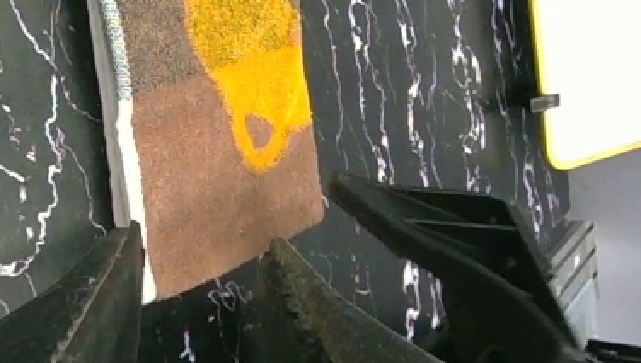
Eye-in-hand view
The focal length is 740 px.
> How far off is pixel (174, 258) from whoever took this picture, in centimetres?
31.0 centimetres
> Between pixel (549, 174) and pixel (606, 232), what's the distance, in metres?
0.146 metres
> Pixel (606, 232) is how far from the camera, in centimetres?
88.7 centimetres
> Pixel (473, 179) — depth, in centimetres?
62.4 centimetres
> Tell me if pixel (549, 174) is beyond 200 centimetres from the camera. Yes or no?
No
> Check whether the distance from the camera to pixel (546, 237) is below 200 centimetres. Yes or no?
Yes
